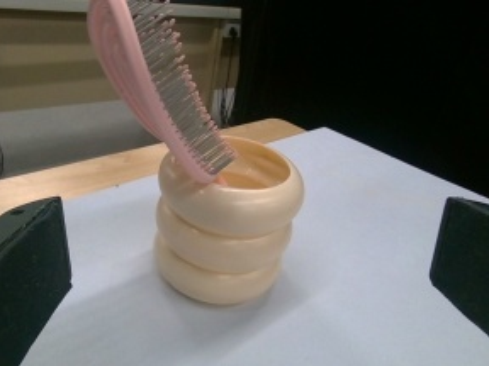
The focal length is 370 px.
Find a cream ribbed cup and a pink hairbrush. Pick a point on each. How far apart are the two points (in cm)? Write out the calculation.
Cream ribbed cup: at (224, 222), depth: about 22.8 cm
Pink hairbrush: at (134, 38), depth: about 15.5 cm
Offset across the image: about 9.2 cm
Depth offset = 22.8 - 15.5 = 7.3 cm
Distance = sqrt(offset across the image^2 + depth offset^2) = sqrt(9.2^2 + 7.3^2) = 11.7 cm
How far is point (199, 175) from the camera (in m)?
0.210
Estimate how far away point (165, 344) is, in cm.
24.5
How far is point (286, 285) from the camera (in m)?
0.306
